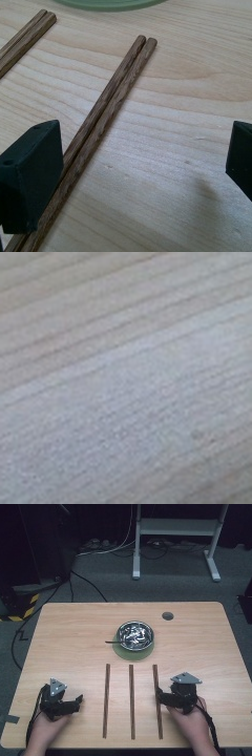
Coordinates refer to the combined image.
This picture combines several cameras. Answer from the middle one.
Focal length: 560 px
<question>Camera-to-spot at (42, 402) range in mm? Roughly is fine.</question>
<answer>116 mm.</answer>
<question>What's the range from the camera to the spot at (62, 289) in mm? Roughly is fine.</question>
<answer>135 mm.</answer>
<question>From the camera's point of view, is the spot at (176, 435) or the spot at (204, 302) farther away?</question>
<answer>The spot at (204, 302).</answer>
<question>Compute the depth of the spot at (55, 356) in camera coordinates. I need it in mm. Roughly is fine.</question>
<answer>124 mm.</answer>
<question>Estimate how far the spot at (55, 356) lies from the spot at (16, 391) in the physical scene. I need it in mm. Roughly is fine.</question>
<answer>13 mm.</answer>
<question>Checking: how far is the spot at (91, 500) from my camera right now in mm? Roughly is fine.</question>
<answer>106 mm.</answer>
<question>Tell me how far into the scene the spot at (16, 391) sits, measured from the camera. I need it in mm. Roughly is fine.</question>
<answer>116 mm.</answer>
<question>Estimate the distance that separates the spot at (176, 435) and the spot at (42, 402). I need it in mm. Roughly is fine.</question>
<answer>28 mm.</answer>
